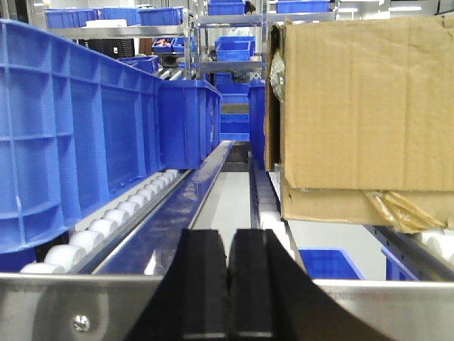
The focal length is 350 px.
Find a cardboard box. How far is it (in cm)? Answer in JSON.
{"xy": [362, 113], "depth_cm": 33.5}
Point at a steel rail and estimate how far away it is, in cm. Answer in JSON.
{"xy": [64, 301], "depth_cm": 21.2}
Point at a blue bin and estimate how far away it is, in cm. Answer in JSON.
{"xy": [72, 128], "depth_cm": 31.4}
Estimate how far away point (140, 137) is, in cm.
53.2
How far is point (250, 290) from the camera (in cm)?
8.3
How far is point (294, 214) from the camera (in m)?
0.36
